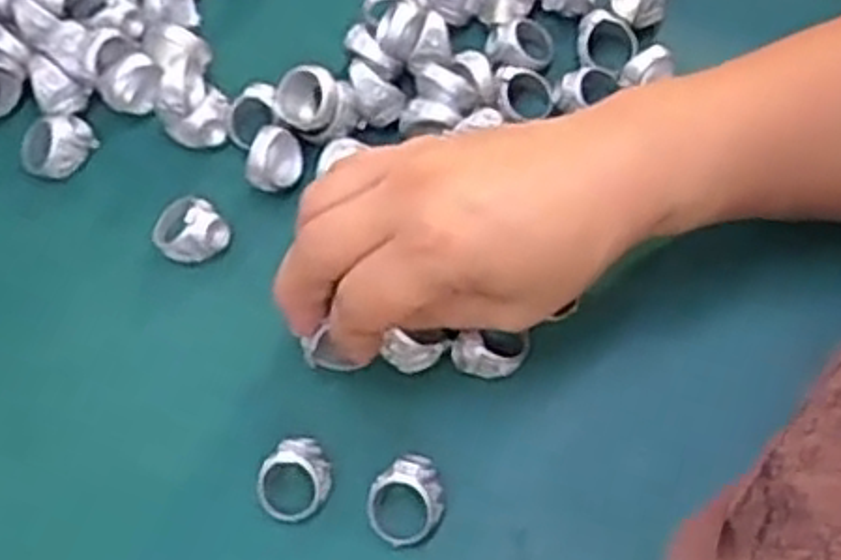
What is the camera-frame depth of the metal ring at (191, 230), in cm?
42.1
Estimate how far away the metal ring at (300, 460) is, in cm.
37.0
